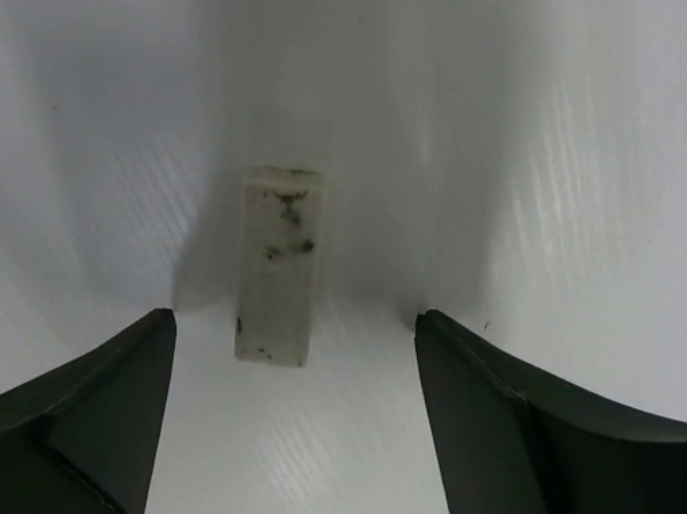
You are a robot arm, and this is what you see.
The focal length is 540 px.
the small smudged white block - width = 1.9 cm
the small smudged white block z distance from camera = 12.9 cm
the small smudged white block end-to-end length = 5.4 cm
